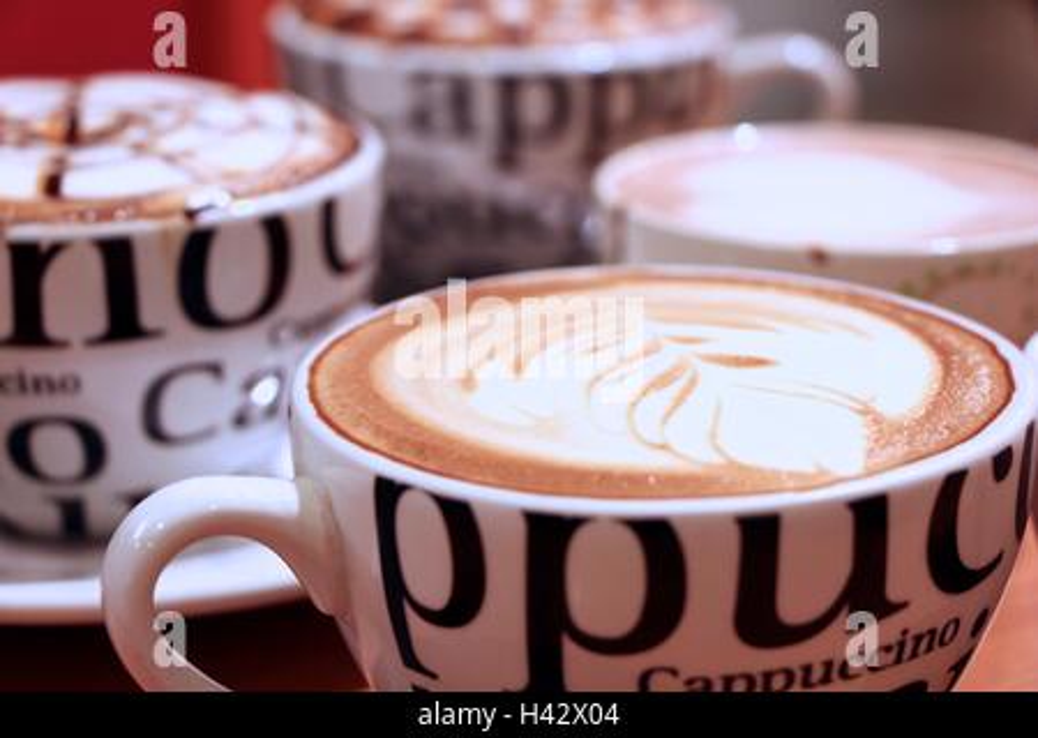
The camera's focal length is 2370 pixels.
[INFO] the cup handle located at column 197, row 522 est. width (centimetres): 3
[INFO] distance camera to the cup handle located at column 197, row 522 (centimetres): 31
